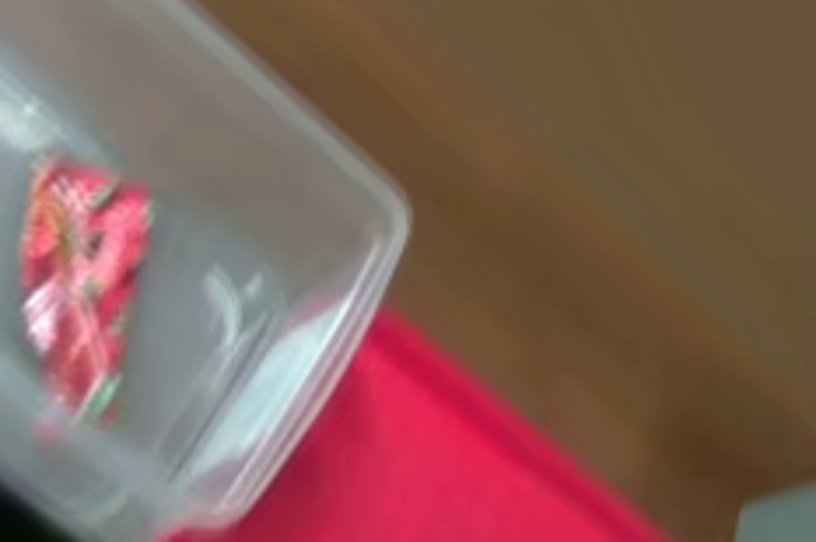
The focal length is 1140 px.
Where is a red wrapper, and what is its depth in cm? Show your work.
Location: (89, 215)
Opposite edges: (24, 279), (127, 300)
Span in pixels = sqrt((127 - 24)**2 + (300 - 279)**2) = 105 px
True span ~ 4.4 cm
Distance = focal length * true span / span in pixels = 1140 * 4.4 / 105 = 47.8 cm
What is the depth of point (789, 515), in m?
0.656
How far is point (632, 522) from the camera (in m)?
0.607
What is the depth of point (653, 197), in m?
0.729
